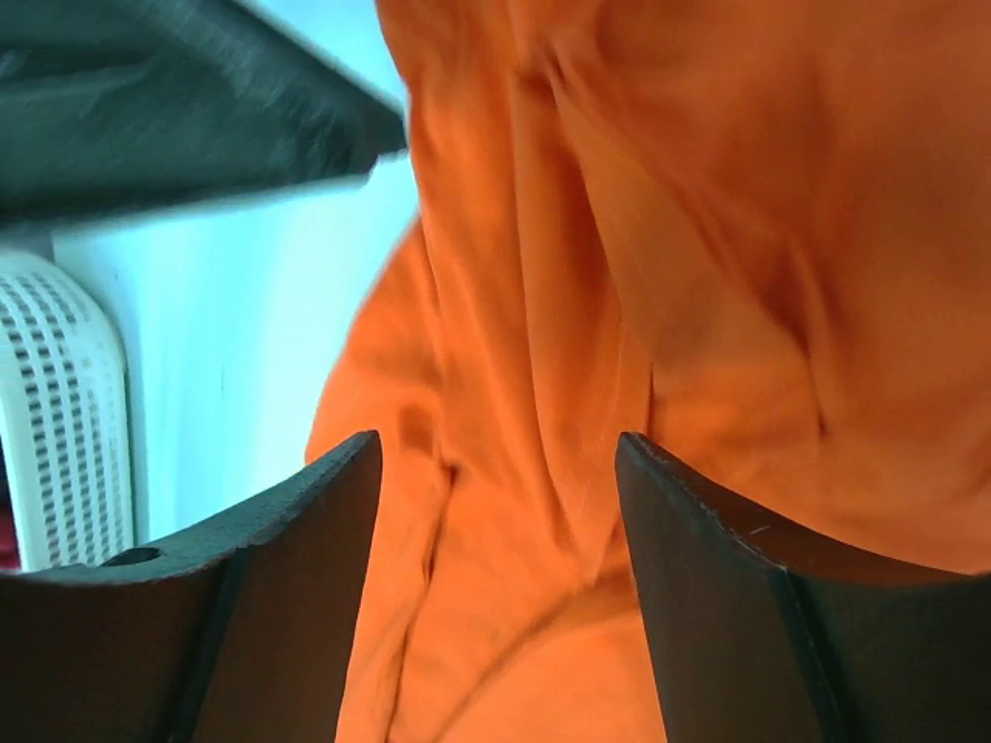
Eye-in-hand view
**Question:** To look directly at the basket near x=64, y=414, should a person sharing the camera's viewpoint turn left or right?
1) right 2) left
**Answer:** 2) left

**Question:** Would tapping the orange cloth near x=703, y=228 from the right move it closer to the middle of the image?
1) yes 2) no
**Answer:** 1) yes

